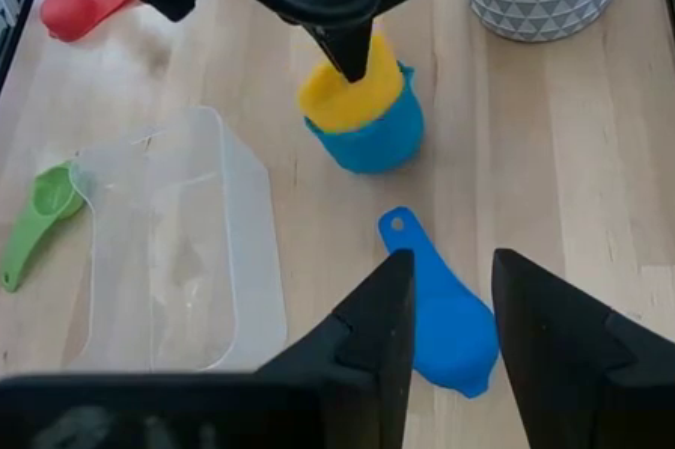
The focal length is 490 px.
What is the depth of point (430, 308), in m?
0.323
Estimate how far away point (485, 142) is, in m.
0.387
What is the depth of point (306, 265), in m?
0.387
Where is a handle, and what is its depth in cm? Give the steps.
Pixel: (32, 226)
Edges: (0, 283), (39, 214)
Span in pixels = √((39 - 0)² + (283 - 214)²) = 79 px
Actual span ≈ 7.6 cm
Depth = focal length × actual span / span in pixels = 490 × 7.6 / 79 = 47.1 cm
